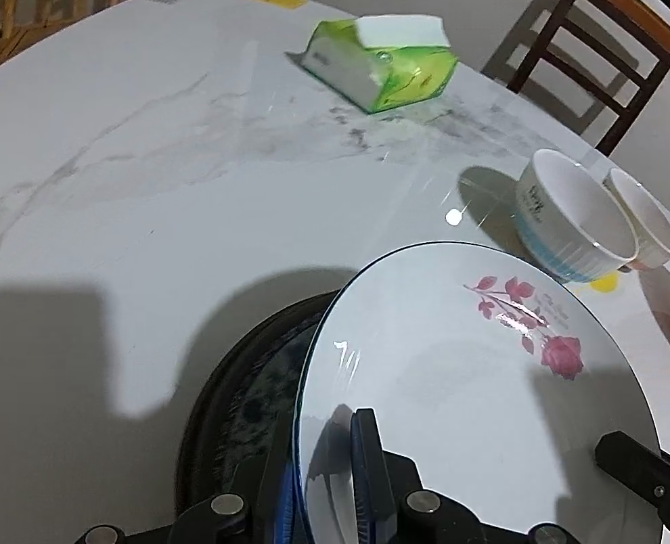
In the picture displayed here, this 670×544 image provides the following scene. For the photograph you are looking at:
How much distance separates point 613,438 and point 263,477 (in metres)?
0.152

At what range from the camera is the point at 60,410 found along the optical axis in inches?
5.77

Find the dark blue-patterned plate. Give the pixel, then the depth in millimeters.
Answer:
(256,392), 159 millimeters

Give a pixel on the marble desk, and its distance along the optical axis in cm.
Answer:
(74,209), 21.0 cm

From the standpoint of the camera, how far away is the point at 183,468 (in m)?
0.135

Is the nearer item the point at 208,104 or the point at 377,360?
the point at 377,360

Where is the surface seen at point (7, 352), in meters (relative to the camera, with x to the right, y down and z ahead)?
(-0.157, 0.034, 0.151)

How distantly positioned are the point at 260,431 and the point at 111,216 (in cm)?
15.3

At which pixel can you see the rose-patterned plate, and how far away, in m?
(473,398), 0.160 m

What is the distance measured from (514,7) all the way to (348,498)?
3.937 feet

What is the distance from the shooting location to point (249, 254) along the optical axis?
22.8cm

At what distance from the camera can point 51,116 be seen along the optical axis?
25.2 centimetres

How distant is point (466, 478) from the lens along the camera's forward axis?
0.136m

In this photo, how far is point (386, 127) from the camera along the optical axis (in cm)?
35.7

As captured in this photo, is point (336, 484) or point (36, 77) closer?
point (336, 484)

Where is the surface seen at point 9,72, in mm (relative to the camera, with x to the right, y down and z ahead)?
(-309, -205, 275)

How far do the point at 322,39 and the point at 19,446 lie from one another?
0.385 meters

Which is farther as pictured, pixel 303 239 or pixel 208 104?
pixel 208 104

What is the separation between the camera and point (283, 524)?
0.071 m

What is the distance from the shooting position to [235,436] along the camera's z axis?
14.6 cm
